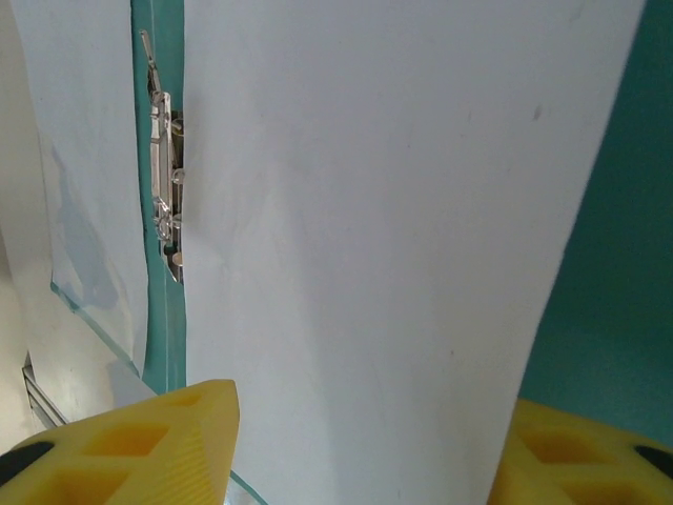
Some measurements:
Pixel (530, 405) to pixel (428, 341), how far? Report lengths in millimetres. 62 mm
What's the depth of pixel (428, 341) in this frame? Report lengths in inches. 5.5 in
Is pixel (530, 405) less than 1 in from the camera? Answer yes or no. no
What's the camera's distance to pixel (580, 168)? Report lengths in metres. 0.100 m
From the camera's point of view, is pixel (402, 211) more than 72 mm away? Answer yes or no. yes
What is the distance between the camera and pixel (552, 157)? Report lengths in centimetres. 10.3 cm
